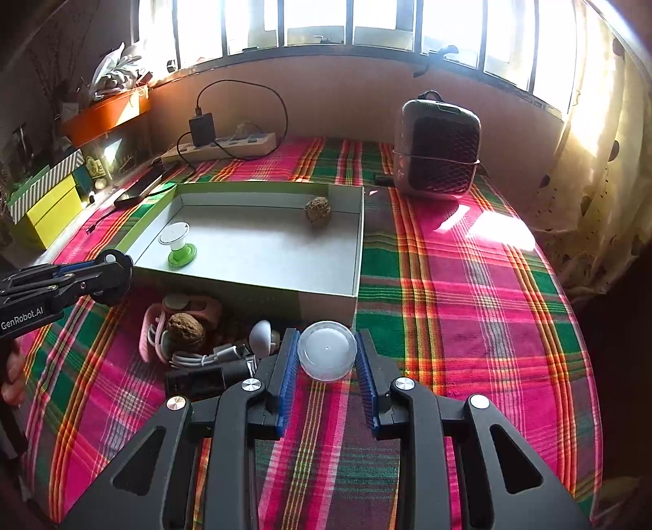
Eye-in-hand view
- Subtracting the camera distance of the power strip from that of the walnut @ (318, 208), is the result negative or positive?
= negative
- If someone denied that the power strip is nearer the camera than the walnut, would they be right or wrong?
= right
